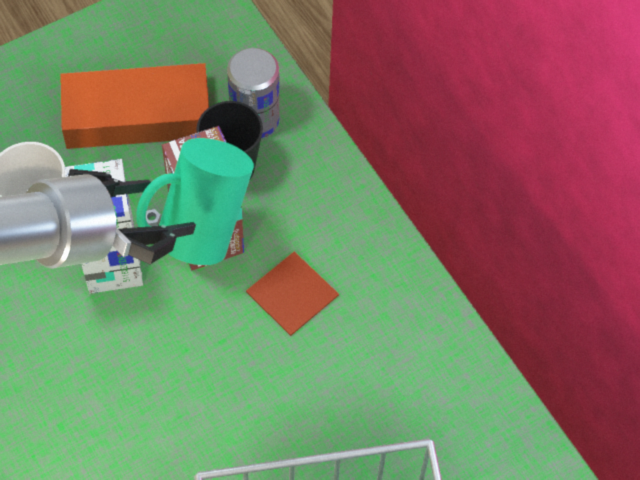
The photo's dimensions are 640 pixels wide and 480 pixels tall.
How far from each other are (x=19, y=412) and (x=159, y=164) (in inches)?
14.99

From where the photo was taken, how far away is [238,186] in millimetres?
1462

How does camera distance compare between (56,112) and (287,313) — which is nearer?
(287,313)

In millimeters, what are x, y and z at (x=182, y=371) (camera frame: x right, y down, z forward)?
(-167, 160, 1787)

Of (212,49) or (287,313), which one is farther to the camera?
(212,49)

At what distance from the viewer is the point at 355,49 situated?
2412 millimetres

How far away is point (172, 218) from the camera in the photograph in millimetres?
1481

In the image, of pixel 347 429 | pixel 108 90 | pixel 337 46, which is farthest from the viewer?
pixel 337 46

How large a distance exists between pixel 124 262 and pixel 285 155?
285 mm

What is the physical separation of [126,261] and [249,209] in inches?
7.77

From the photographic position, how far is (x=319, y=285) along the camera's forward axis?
184.2 centimetres

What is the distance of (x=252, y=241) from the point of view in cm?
187.5

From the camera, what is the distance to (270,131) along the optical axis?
194.3 centimetres

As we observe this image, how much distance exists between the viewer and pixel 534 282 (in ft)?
7.204

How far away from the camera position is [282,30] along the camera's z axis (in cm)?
292.0

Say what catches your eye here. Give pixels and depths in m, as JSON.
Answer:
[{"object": "box", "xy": [132, 105], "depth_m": 1.916}, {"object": "can", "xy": [256, 84], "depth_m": 1.845}]

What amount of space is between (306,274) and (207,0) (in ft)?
1.498

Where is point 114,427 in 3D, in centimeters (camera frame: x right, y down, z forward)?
(-24.5, 22.4, 175.0)
